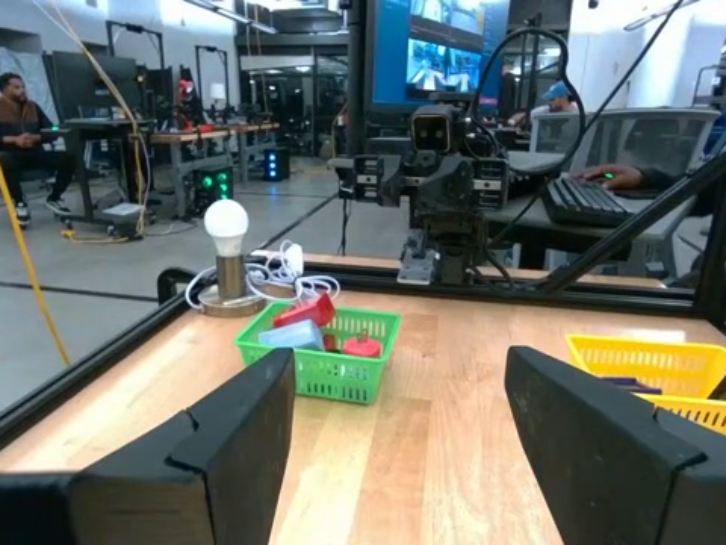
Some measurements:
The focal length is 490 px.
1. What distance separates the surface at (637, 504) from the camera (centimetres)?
~6.4 cm
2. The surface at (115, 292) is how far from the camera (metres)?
~2.883 m
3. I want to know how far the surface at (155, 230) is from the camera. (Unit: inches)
~165.9 in
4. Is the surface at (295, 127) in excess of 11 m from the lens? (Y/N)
N
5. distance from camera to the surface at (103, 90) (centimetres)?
~392.5 cm
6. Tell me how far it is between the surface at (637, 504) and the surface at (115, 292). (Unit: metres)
~3.201 m
